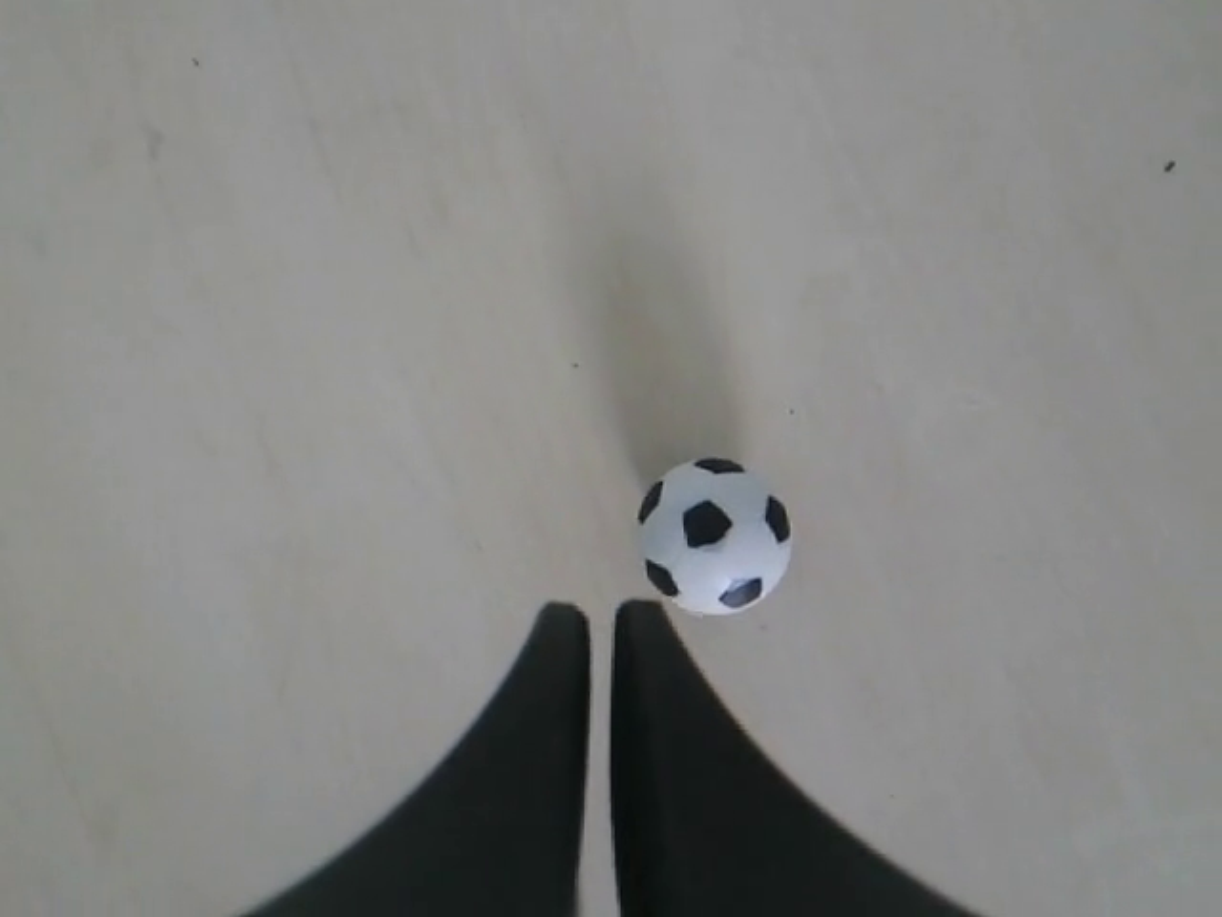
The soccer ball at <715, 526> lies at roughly 20 centimeters from the camera.
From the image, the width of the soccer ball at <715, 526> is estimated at 3 centimeters.
